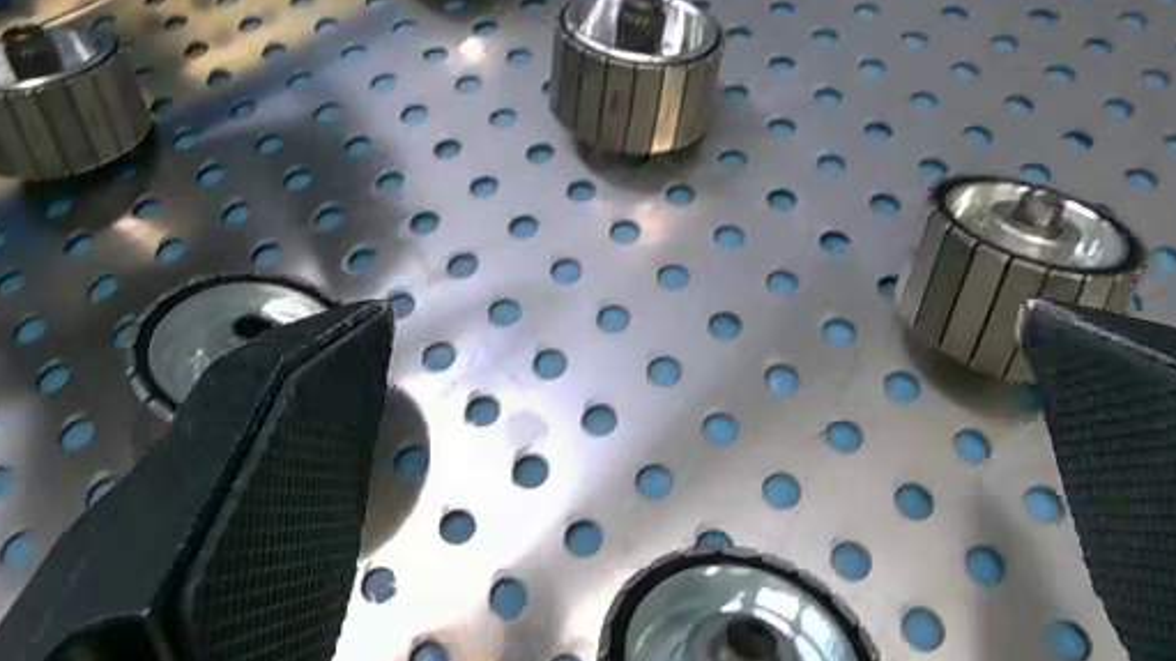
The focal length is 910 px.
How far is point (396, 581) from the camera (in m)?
0.14
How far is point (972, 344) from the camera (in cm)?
14.9
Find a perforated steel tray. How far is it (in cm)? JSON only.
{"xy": [652, 358], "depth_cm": 16.8}
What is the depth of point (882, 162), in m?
0.20
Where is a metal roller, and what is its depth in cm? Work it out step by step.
Position in the image: (1006, 242)
Edges: (993, 377), (1049, 189)
Size in the image = sqrt((1049 - 993)^2 + (377 - 189)^2) = 196 px
Real size: about 3.3 cm
Depth = focal length * real size / size in the image = 910 * 3.3 / 196 = 15.3 cm
